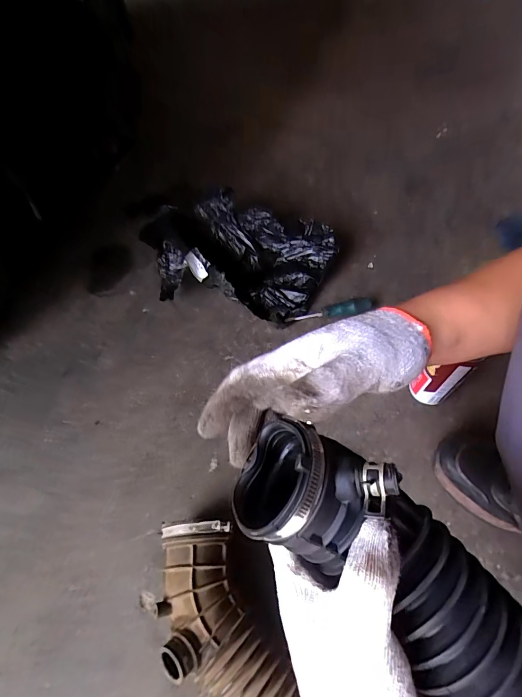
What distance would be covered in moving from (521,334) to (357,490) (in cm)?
16.3

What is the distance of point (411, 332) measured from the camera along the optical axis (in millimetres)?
245

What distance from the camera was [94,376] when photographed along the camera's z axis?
0.68 metres

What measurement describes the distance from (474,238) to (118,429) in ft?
2.81

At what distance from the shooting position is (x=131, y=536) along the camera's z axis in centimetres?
53.3

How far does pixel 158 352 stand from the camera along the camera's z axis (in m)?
0.69

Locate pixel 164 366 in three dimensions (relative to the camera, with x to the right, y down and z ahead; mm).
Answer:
(-181, 34, 677)

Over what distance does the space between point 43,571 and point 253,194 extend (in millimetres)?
955

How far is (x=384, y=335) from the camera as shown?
237mm

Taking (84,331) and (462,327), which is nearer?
(462,327)

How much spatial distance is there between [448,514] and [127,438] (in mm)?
520

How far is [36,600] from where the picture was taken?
1.655 ft

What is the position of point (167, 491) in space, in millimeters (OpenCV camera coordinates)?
(-146, 223, 563)

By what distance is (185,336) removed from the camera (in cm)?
71.3

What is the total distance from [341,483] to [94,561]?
0.47 m

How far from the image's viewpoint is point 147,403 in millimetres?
649

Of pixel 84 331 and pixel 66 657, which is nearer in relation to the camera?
pixel 66 657

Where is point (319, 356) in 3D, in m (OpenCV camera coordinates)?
(0.040, 0.005, 0.251)

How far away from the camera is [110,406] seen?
646 millimetres

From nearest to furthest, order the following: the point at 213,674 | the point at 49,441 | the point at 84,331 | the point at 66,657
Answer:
1. the point at 213,674
2. the point at 66,657
3. the point at 49,441
4. the point at 84,331

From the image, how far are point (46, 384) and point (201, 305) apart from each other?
1.082 feet

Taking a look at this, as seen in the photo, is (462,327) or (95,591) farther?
(95,591)

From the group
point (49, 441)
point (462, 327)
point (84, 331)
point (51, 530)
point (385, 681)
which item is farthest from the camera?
point (84, 331)
